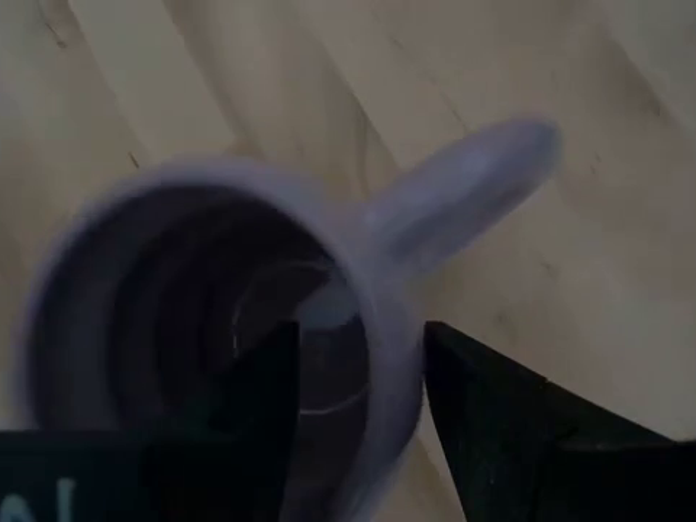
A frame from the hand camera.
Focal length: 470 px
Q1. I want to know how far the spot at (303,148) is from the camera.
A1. 0.199 m

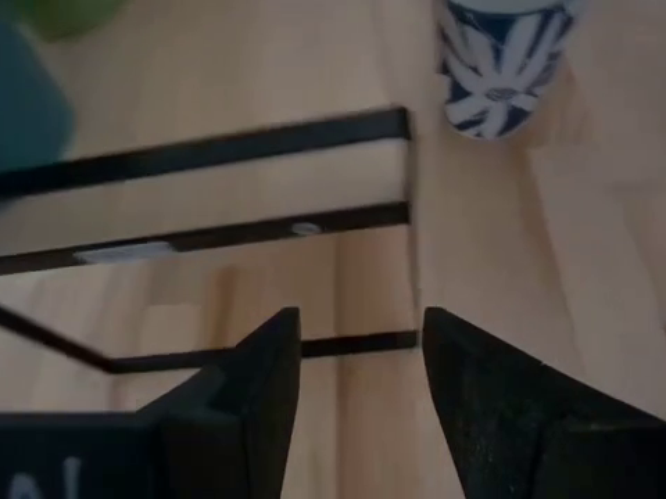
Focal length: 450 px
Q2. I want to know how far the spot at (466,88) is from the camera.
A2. 0.288 m

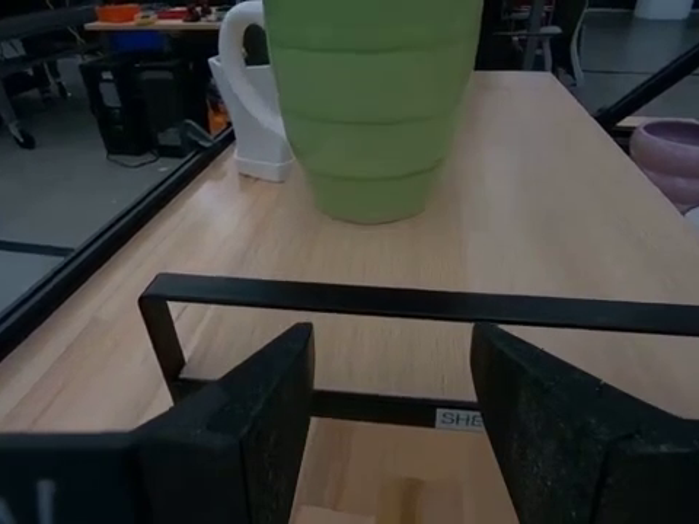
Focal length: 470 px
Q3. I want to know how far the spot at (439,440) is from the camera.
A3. 0.291 m

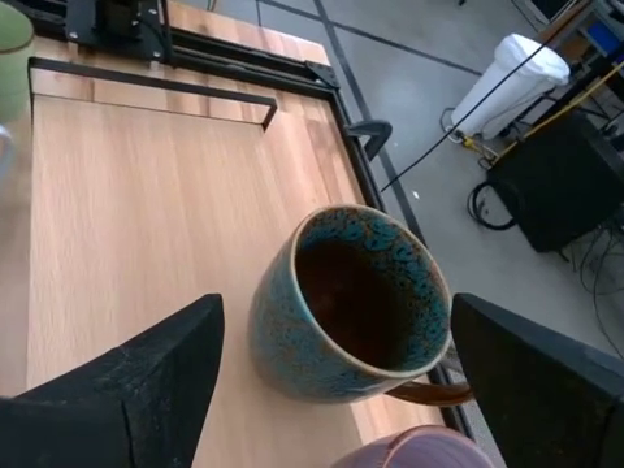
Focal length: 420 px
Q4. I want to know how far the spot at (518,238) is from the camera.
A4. 2.433 m

